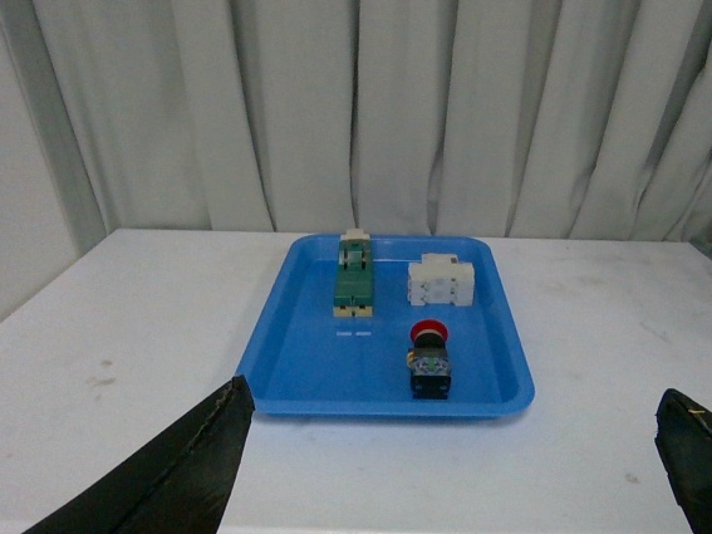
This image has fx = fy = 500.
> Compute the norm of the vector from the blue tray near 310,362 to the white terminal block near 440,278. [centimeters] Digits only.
17.7
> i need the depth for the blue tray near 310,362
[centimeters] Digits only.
50.7
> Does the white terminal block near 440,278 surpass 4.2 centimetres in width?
Yes.
